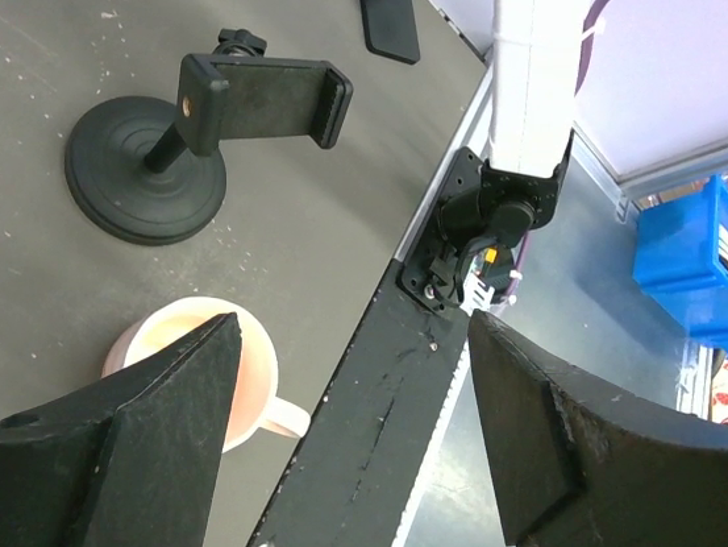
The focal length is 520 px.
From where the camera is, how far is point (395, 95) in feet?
1.791

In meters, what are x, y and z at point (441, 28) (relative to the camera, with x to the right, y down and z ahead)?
(0.094, -0.298, 0.618)

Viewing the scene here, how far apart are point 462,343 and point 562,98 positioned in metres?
0.259

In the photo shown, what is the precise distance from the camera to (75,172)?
0.335m

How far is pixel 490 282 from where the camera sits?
0.572 meters

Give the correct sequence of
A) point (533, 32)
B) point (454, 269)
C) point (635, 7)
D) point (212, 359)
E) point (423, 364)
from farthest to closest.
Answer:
point (635, 7) → point (454, 269) → point (423, 364) → point (533, 32) → point (212, 359)

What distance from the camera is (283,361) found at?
410 millimetres

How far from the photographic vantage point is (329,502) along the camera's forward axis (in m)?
0.407

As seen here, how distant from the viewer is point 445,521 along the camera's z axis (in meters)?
0.471

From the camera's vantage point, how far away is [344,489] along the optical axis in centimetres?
41.7

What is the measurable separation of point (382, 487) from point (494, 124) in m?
0.307

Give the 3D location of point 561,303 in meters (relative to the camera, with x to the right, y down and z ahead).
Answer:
(0.242, 0.037, 0.639)

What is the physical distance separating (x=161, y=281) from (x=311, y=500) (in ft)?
0.663

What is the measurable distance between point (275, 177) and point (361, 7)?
0.238 meters

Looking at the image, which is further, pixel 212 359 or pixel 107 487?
pixel 212 359

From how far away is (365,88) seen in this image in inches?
20.53

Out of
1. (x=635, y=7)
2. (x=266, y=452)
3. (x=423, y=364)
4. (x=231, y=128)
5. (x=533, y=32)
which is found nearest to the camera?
(x=231, y=128)

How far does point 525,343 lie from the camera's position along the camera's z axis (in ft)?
0.381

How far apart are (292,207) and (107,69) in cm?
17.6

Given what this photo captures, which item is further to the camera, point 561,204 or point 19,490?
point 561,204

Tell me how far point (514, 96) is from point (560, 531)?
1.085 feet

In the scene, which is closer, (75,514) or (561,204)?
(75,514)

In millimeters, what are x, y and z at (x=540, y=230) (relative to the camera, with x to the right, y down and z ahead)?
(220, -55, 646)
